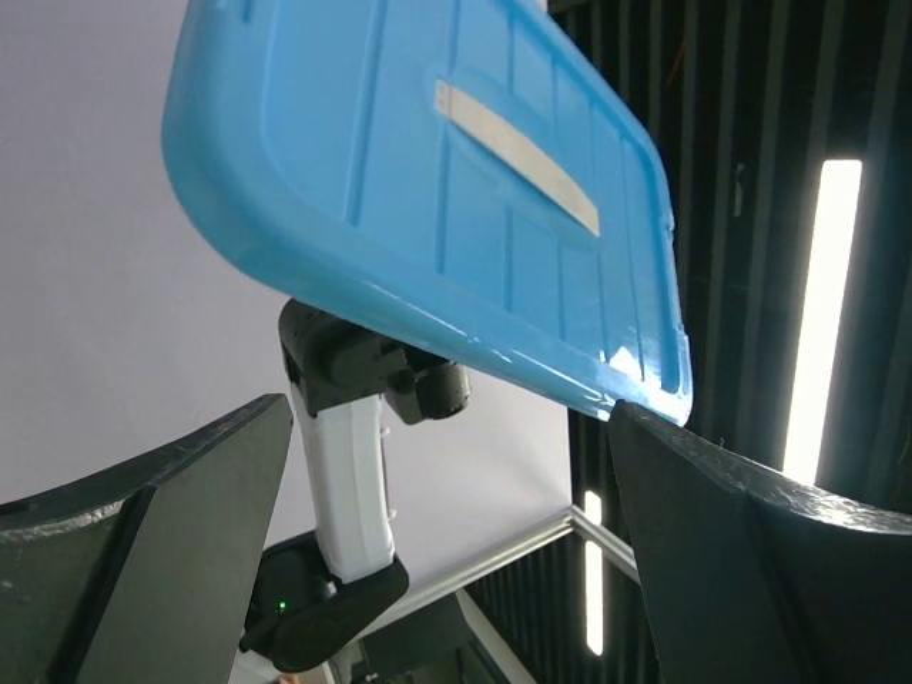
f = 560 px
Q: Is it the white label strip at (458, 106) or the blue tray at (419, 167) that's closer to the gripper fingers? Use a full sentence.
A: Of the white label strip at (458, 106) and the blue tray at (419, 167), the one with less distance to the fingertips is the blue tray.
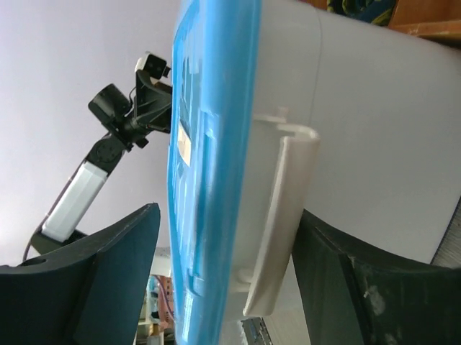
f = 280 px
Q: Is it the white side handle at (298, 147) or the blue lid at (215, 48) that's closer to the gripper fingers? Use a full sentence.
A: Of the white side handle at (298, 147) and the blue lid at (215, 48), the one with less distance to the fingertips is the white side handle.
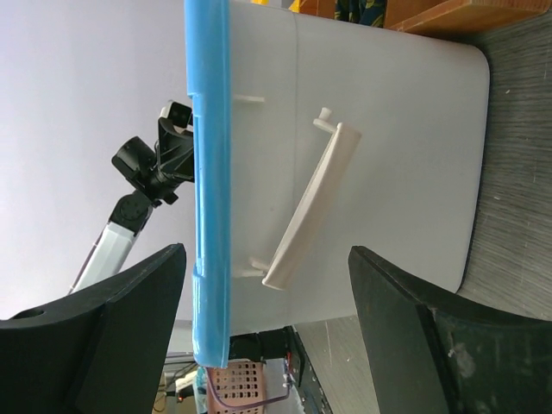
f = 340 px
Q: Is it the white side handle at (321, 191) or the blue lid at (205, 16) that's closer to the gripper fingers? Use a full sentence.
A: Of the white side handle at (321, 191) and the blue lid at (205, 16), the one with less distance to the fingertips is the white side handle.
